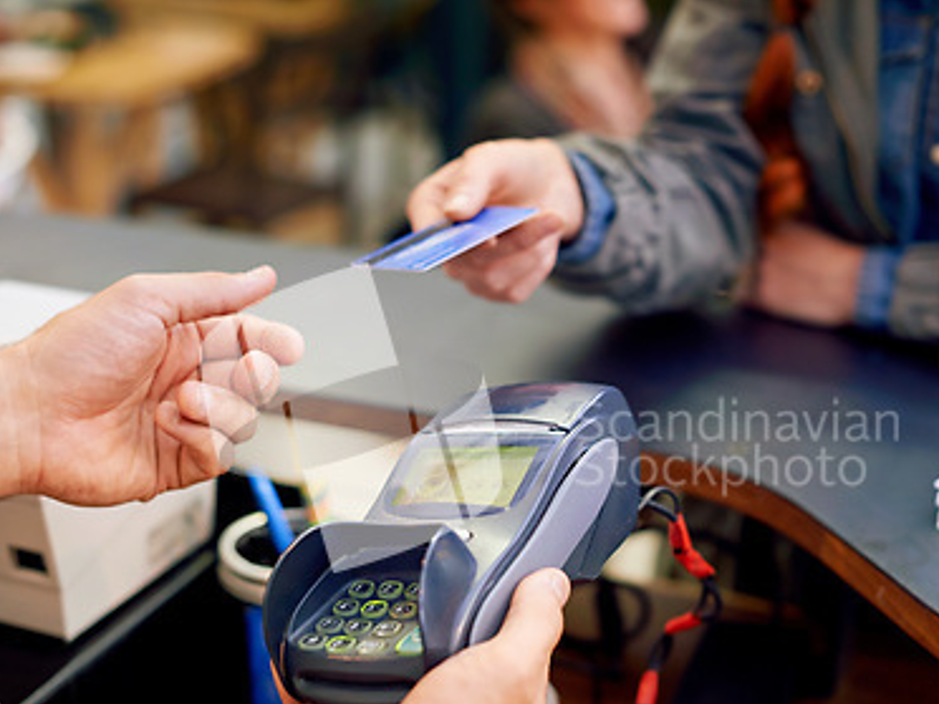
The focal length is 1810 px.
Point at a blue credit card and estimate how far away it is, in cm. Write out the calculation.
Position in the image: (445, 240)
Edge pixels: (354, 263), (533, 210)
Size in the image = √((533 − 354)² + (263 − 210)²) = 187 px
Real size ≈ 8.2 cm
Depth = focal length × real size / size in the image = 1810 × 8.2 / 187 = 79.4 cm
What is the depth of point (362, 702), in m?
0.698
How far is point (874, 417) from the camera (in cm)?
94.7
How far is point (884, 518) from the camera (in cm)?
85.0
